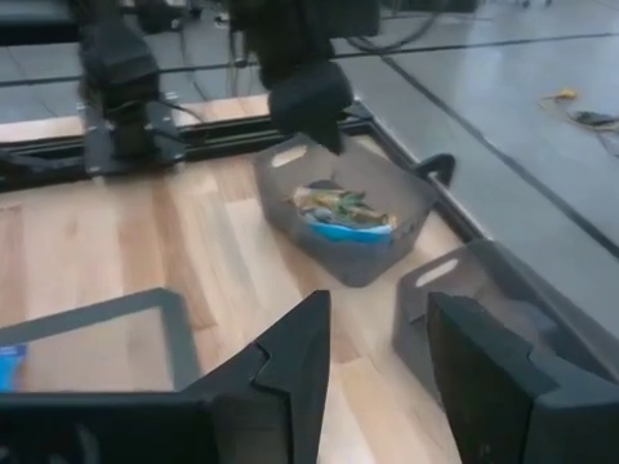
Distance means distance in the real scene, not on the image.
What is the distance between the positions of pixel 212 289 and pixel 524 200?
199.9 centimetres

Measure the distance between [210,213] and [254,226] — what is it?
2.44 inches

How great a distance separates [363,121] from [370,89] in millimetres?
2325

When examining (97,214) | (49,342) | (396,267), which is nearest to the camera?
(49,342)

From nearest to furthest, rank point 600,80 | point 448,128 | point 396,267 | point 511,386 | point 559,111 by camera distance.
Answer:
point 511,386 < point 396,267 < point 448,128 < point 559,111 < point 600,80

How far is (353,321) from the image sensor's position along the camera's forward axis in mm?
442

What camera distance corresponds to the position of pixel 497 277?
431mm

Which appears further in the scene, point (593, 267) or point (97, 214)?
point (593, 267)

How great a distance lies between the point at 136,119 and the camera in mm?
571

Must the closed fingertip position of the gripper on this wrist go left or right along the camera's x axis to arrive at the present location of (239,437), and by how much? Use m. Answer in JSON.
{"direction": "left", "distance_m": 0.025}

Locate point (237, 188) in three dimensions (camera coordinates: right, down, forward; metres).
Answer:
(-0.099, -0.060, 0.597)

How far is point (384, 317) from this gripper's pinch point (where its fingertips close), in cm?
35.1

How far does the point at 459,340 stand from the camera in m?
0.082

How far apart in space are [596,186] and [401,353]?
7.670 feet

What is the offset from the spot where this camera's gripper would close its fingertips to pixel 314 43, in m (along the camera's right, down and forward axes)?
(-0.015, -0.169, 0.225)

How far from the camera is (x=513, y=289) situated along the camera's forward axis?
42.4 centimetres

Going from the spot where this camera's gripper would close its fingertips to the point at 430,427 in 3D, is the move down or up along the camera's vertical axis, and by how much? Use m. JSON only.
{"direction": "down", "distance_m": 0.154}

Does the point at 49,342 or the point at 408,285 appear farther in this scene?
the point at 49,342

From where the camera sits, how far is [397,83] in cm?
298.6

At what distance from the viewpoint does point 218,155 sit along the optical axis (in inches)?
25.52

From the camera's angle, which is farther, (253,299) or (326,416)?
(253,299)

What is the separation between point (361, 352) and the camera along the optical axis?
41.6 centimetres

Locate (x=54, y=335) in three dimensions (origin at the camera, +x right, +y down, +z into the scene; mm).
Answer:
(-245, 100, 420)

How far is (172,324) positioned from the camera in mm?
433

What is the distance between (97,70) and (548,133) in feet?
9.027

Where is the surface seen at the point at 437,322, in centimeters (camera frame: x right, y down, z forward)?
(2.9, 2.1, 9.4)

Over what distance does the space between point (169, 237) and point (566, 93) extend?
3400 millimetres
